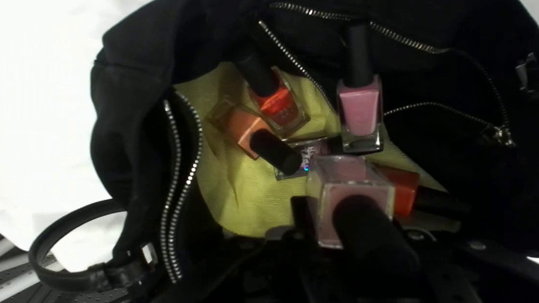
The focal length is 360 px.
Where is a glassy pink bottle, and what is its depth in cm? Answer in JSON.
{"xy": [359, 87], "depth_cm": 21.7}
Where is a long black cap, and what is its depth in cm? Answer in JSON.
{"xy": [256, 70], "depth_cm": 21.0}
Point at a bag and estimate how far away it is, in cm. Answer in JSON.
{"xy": [489, 136], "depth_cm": 23.8}
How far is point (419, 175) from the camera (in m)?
0.259
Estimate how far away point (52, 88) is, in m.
0.318
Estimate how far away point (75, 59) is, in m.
0.306
